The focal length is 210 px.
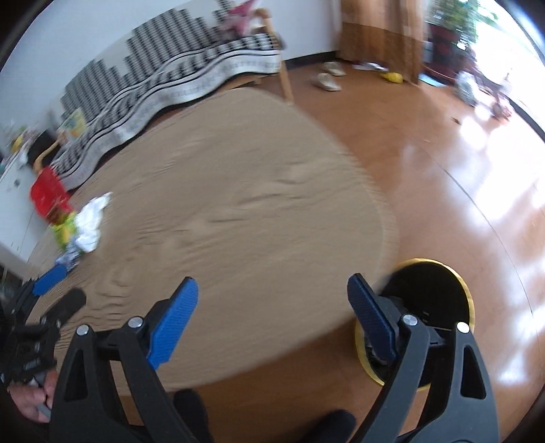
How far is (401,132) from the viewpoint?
0.825m

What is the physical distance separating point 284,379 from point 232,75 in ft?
3.961

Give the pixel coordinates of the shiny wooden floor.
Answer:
[459, 187]

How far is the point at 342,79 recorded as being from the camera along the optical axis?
1.223 meters

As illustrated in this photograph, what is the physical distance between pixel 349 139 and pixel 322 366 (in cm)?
90.4

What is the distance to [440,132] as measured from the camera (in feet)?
2.567

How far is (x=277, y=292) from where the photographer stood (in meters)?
0.164

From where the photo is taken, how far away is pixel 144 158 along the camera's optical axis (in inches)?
13.58

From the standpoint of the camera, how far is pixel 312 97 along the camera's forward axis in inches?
44.46

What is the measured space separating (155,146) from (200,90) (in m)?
0.647

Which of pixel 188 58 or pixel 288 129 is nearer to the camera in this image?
pixel 288 129

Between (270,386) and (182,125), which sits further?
(270,386)

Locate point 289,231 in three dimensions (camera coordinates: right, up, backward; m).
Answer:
(0.015, -0.007, -0.190)

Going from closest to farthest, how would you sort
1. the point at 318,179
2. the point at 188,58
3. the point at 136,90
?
the point at 318,179
the point at 136,90
the point at 188,58

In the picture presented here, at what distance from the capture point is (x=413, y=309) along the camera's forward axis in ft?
1.379

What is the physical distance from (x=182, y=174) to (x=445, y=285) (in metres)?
0.511

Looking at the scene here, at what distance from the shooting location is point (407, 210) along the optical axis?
0.627 m

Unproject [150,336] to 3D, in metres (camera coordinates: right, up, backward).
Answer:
(-0.047, -0.043, -0.061)
